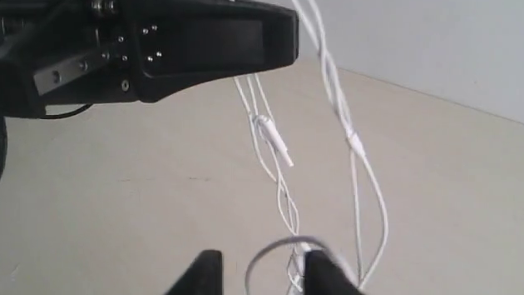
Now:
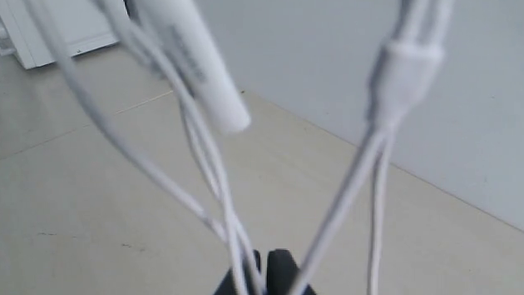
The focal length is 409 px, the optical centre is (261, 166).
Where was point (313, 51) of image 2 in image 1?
[323, 0]
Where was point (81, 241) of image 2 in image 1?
[157, 182]
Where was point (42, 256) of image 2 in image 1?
[129, 196]
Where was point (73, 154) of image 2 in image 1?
[127, 119]
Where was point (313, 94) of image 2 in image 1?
[326, 39]
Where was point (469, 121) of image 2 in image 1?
[461, 39]
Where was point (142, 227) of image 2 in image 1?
[204, 165]
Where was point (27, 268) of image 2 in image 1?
[121, 206]
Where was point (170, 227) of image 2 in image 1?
[227, 162]
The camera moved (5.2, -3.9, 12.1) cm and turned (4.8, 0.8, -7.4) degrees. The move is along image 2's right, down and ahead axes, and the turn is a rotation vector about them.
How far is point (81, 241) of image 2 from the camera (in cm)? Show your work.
In image 1: (157, 182)
Lens distortion: small
With the camera's turn undone = (157, 182) rotated by (-4.8, -0.8, 7.4) degrees = (147, 202)
Parallax in x = 147 - 81 = 66 px
Pixels from centre = 147 - 261 = -114 px
Depth = (focal length * move right - pixels from centre * move ahead) / parallax = (409 * 5.2 - (-114) * 12.1) / 66 = (2126.8 - (-1379.4)) / 66 = 3506.2 / 66 = 53.1 cm
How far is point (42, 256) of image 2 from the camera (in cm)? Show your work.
In image 1: (129, 196)
Lens distortion: small
With the camera's turn undone = (129, 196) rotated by (-4.8, -0.8, 7.4) degrees = (117, 213)
Parallax in x = 117 - 42 = 75 px
Pixels from centre = 117 - 261 = -144 px
Depth = (focal length * move right - pixels from centre * move ahead) / parallax = (409 * 5.2 - (-144) * 12.1) / 75 = (2126.8 - (-1742.4)) / 75 = 3869.2 / 75 = 51.6 cm
